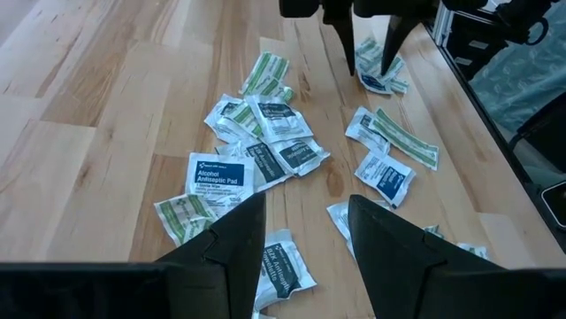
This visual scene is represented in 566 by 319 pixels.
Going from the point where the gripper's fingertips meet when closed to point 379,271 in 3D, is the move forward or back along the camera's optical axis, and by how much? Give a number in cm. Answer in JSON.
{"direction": "back", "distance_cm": 2.9}

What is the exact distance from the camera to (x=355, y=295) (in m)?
0.205

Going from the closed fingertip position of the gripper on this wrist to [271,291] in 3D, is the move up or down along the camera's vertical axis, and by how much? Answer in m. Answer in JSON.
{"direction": "down", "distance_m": 0.065}

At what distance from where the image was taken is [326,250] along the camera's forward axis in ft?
0.715

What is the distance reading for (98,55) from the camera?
0.263 m

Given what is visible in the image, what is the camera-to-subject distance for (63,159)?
7.83 inches

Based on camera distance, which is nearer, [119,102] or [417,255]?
[417,255]

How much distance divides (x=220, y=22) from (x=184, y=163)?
210mm

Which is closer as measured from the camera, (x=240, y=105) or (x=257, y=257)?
(x=257, y=257)

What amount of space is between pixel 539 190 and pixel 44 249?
465mm

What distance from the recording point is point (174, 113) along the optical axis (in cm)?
25.0

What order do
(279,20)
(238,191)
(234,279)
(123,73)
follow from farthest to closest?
(279,20)
(123,73)
(238,191)
(234,279)

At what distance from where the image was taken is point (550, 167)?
6.424 ft

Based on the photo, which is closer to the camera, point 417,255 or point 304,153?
point 417,255

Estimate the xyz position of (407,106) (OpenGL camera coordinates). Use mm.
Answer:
(155, 69, -361)

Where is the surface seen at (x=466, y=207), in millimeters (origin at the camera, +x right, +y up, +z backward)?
(185, -47, -289)

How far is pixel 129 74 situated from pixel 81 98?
4.6cm

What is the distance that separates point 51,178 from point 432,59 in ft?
1.675

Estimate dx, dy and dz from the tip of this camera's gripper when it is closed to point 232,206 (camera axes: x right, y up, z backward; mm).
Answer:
(-49, -15, -105)

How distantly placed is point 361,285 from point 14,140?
266mm

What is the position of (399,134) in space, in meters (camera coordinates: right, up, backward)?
(0.127, 0.030, -0.317)

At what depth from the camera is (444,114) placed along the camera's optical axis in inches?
14.79

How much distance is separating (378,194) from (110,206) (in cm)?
21.7

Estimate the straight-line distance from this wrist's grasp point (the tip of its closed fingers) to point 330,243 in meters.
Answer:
0.124

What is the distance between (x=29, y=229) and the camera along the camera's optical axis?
17.0 cm

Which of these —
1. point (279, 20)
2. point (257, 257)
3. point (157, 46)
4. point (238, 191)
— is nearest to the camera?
point (257, 257)

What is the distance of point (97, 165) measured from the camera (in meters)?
0.204
